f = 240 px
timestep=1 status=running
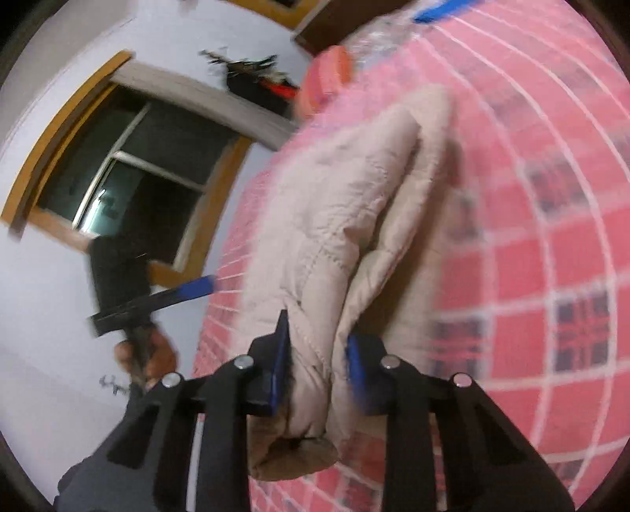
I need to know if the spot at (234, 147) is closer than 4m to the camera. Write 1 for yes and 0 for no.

1

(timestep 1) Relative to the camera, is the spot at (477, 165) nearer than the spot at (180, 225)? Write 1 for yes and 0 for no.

1

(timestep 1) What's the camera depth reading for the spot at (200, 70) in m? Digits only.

1.85

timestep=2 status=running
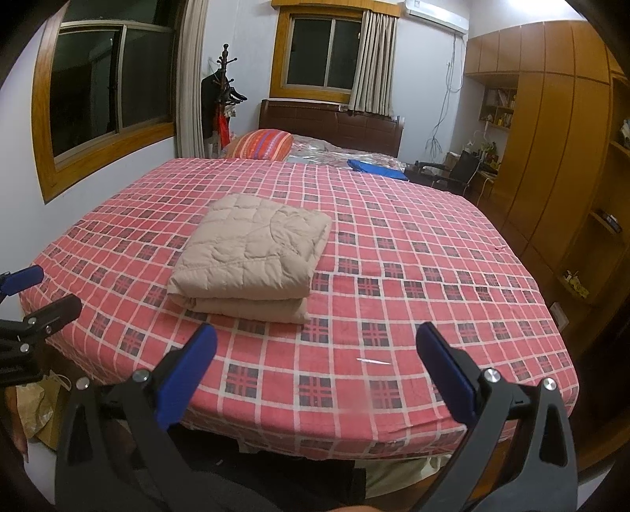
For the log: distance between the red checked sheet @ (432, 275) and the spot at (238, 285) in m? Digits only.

0.39

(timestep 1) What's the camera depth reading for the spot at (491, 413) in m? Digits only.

0.05

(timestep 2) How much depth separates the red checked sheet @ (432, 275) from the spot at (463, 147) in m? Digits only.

2.49

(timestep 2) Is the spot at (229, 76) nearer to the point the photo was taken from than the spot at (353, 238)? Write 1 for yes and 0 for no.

0

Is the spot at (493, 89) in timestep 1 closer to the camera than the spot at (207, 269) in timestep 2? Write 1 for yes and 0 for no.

1

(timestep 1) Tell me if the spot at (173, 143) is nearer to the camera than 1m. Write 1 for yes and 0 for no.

0

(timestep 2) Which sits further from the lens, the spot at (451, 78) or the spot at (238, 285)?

spot at (451, 78)

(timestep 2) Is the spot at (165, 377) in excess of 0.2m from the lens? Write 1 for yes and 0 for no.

0

